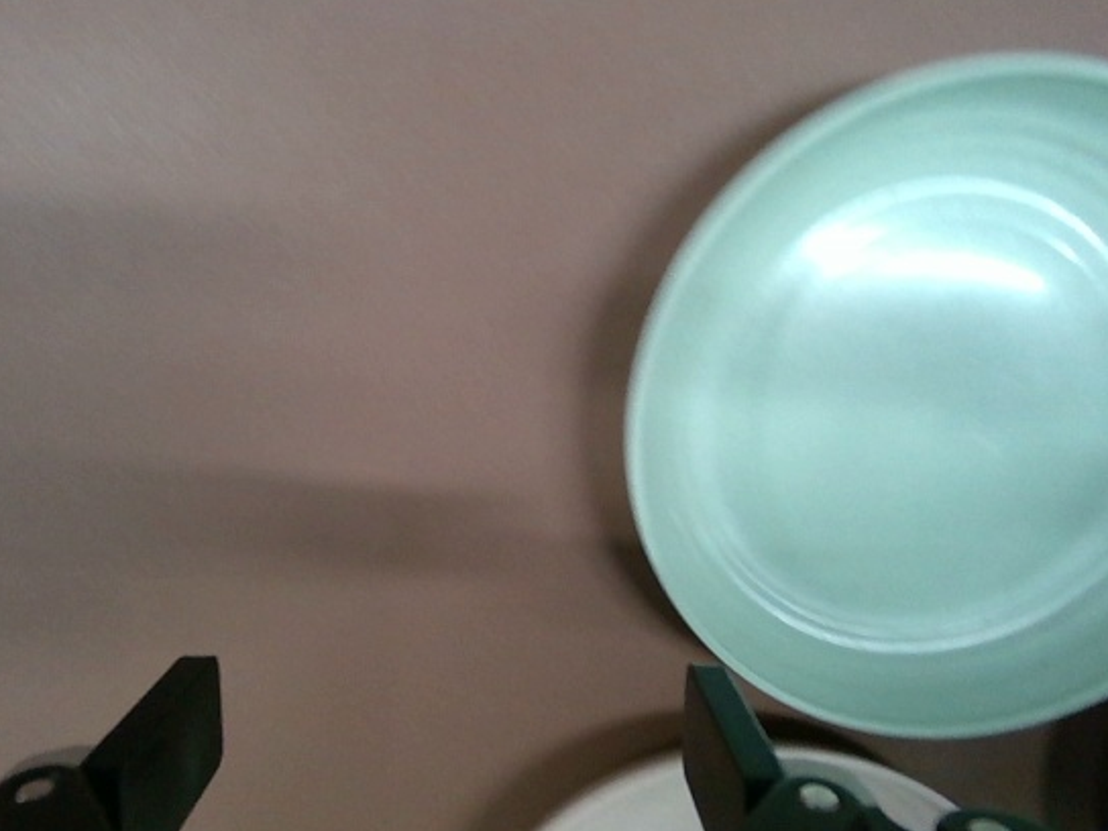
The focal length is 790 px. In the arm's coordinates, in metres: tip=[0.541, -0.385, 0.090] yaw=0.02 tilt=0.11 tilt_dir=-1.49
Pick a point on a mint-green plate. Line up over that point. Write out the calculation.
Mint-green plate: at (889, 394)
Spot straight below the gripper: (469, 538)
Offset right in the image ≈ 0.128 m
Offset up in the image ≈ 0.047 m
Image right, in the arm's axes = (cos(yaw), sin(yaw)) = (cos(0.02), sin(0.02)) = (1.000, 0.020)
Image up, in the arm's axes = (-sin(yaw), cos(yaw)) = (-0.020, 1.000)
Move = offset right × image right + offset up × image up = 0.128 × (1.000, 0.020) + 0.047 × (-0.020, 1.000) = (0.127, 0.050) m
Goal = tip + move = (0.541, -0.385) + (0.127, 0.050) = (0.668, -0.335) m
Length of the move = √(0.127² + 0.050²) = 0.136 m
Lined up already (within 0.02 m)? 0.136 ≥ 0.02, so no
